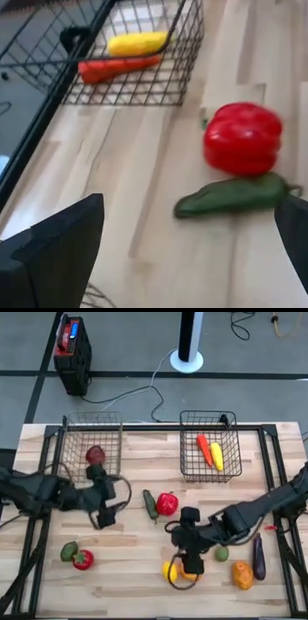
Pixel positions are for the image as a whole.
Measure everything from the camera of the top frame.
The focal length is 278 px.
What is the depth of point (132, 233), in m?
0.34
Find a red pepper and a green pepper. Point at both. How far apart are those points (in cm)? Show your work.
Red pepper: at (244, 136), depth: about 28.0 cm
Green pepper: at (232, 196), depth: about 28.8 cm
Gap across the image: about 6.2 cm
Depth gap = 28.8 - 28.0 = 0.8 cm
Straight-line distance = sqrt(gap across the image^2 + depth gap^2) = sqrt(6.2^2 + 0.8^2) = 6.3 cm
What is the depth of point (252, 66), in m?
0.42
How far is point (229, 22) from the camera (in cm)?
48.9
